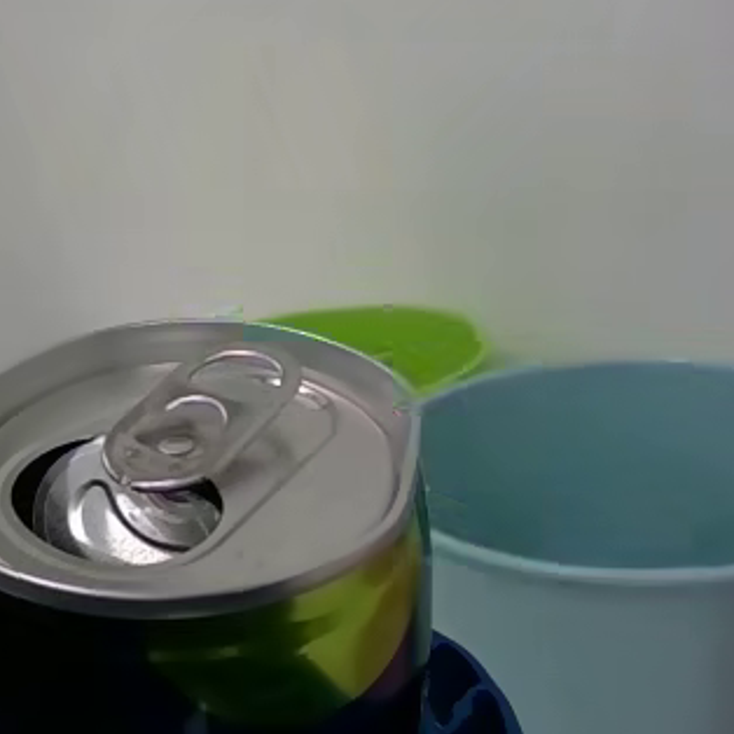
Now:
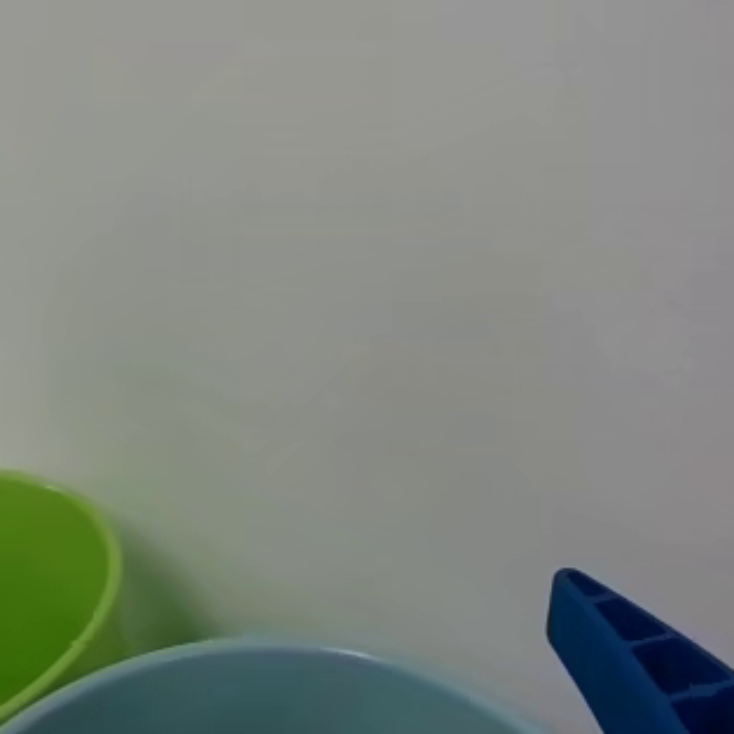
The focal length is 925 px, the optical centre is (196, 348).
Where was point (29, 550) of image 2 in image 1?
[408, 354]
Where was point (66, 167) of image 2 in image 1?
[447, 59]
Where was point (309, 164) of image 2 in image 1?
[640, 15]
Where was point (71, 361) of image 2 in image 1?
[443, 209]
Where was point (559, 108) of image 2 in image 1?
out of view
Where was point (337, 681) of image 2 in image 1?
[667, 370]
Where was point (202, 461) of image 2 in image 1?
[551, 262]
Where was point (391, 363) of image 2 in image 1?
[704, 146]
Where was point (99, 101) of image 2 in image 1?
[476, 5]
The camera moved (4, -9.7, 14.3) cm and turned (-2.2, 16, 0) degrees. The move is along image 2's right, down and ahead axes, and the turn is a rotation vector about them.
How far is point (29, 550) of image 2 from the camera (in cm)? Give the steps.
In image 1: (408, 354)
Lens distortion: small
With the camera's turn undone = (408, 354) rotated by (2.2, -16, 0) degrees = (146, 319)
Parallax in y = 319 − 550 = -231 px
Pixels from centre = 319 − 348 = -29 px
Depth = (focal length × move down − pixels from centre × move ahead) / parallax = (925 × (-9.7) − (-29) × 14.3) / (-231) = (-8972.5 − (-414.7)) / (-231) = -8557.8 / (-231) = 37.0 cm
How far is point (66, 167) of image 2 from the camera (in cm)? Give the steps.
In image 1: (447, 59)
Lens distortion: small
With the camera's turn undone = (447, 59) rotated by (2.2, -16, 0) degrees = (184, 30)
Parallax in y = 30 − 167 = -137 px
Pixels from centre = 30 − 348 = -318 px
Depth = (focal length × move down − pixels from centre × move ahead) / parallax = (925 × (-9.7) − (-318) × 14.3) / (-137) = (-8972.5 − (-4547.4)) / (-137) = -4425.1 / (-137) = 32.3 cm
